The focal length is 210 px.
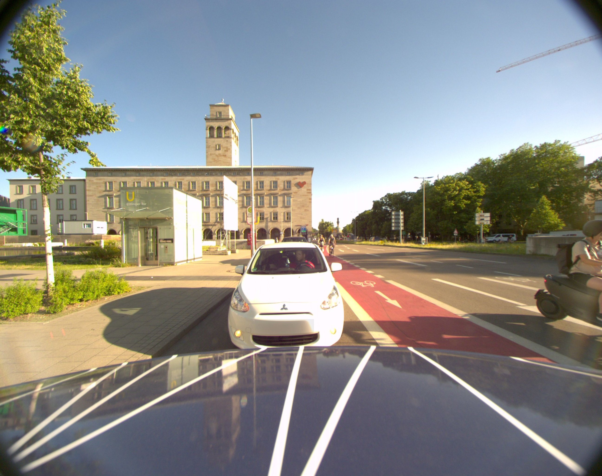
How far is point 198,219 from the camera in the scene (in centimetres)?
1417

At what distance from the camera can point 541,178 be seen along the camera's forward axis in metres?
52.4

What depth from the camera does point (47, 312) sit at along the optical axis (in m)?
4.26

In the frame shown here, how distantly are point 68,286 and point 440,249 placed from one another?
24.0 m

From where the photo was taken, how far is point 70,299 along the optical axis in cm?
477

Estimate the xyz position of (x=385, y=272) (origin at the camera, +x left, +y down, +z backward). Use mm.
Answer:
(-3759, 1459, -9557)

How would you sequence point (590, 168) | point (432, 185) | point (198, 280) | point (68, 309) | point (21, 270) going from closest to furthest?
point (68, 309)
point (198, 280)
point (21, 270)
point (590, 168)
point (432, 185)

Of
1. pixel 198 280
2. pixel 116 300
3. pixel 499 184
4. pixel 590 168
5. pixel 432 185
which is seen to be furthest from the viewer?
pixel 432 185

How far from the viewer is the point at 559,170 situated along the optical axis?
5161cm

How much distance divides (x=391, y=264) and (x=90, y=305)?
40.7 ft

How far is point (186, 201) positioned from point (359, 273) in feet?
34.9

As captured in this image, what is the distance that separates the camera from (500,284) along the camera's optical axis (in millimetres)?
6769

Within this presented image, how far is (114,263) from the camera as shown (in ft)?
43.1

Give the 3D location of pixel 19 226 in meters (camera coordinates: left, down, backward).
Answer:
(63.31, -3.05, -47.39)

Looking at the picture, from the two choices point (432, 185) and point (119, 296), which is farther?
point (432, 185)

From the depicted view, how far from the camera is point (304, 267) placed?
4.69 m

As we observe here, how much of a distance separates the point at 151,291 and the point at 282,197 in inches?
2008

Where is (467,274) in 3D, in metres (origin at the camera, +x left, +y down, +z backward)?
(-6.62, 1.37, -8.45)

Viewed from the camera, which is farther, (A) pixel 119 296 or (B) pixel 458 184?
(B) pixel 458 184

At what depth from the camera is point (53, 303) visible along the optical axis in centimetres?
448

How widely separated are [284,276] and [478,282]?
7035 mm

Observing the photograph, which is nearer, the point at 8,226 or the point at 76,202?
the point at 8,226

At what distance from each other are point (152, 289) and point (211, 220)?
5286 cm
